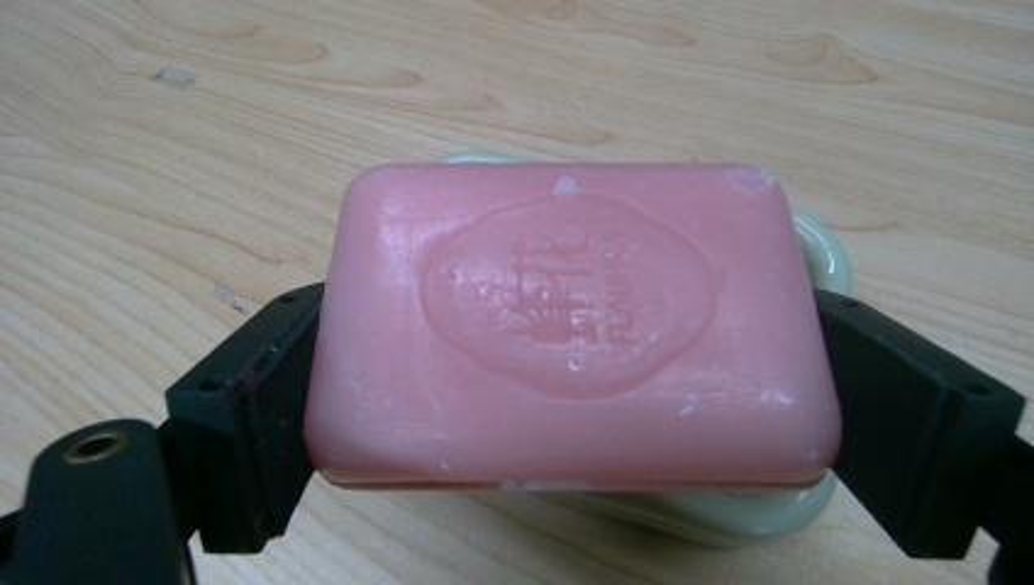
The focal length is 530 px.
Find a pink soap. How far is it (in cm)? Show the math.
Location: (574, 322)
Edge pixels: (320, 326), (818, 326)
Apparent span = 818 - 320 = 498 px
True span ≈ 7.1 cm
Distance = focal length · true span / apparent span = 530 · 7.1 / 498 = 7.6 cm
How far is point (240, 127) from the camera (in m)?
0.219
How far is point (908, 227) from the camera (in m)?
0.168
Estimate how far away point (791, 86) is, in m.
0.197
